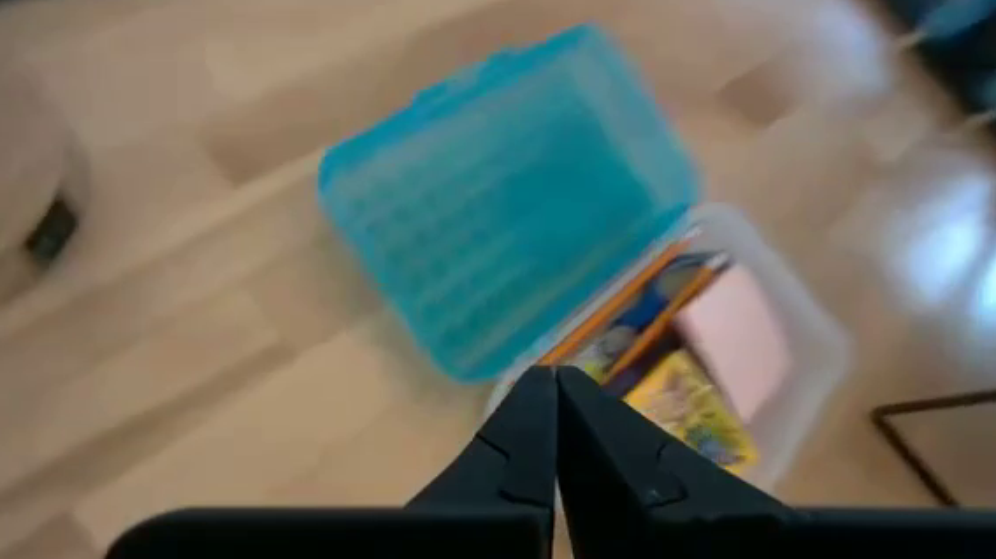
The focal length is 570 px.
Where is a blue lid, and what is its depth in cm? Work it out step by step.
Location: (499, 197)
Edges: (439, 84), (591, 296)
Span in pixels = √((591 - 439)² + (296 - 84)²) = 261 px
Physical span ≈ 14.9 cm
Depth = focal length · physical span / span in pixels = 570 · 14.9 / 261 = 32.5 cm
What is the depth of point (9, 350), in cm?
23.7
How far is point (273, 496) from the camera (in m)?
0.253
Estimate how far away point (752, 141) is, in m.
0.455
